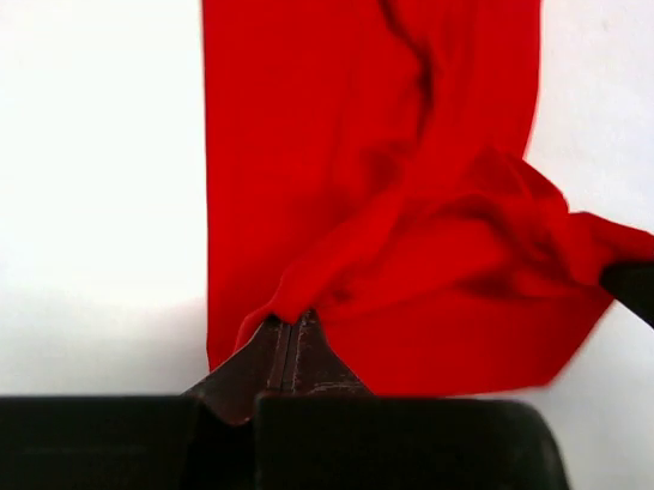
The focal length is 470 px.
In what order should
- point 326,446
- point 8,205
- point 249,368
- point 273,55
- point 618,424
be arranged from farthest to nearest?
point 618,424, point 273,55, point 8,205, point 249,368, point 326,446

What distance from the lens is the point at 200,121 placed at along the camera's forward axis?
0.929ft

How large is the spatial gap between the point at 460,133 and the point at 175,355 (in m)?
0.229

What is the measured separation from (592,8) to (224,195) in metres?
0.307

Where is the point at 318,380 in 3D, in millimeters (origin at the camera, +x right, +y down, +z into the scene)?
(-2, 25, 87)

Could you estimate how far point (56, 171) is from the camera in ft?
0.858

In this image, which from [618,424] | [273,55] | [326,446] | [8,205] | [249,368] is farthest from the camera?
[618,424]

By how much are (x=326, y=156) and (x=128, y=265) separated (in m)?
0.135

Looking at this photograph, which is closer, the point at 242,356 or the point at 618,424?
the point at 242,356

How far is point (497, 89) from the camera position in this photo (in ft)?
1.080

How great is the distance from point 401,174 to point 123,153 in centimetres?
16.6

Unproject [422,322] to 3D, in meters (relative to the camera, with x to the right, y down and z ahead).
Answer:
(0.054, 0.044, 0.265)

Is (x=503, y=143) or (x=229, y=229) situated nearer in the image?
(x=229, y=229)

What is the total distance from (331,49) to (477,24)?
10.5cm

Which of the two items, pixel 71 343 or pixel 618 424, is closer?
pixel 71 343

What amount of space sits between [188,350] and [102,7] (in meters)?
0.206

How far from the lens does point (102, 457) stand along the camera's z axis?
0.031 metres

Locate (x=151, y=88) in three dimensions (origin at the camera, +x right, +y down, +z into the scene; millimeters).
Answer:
(-104, -93, 277)

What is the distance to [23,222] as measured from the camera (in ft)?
0.838

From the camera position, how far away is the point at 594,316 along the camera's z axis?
261 mm

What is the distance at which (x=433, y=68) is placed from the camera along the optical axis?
0.310 meters

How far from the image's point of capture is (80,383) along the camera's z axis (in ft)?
0.843

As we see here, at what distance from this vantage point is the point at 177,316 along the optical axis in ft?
0.894
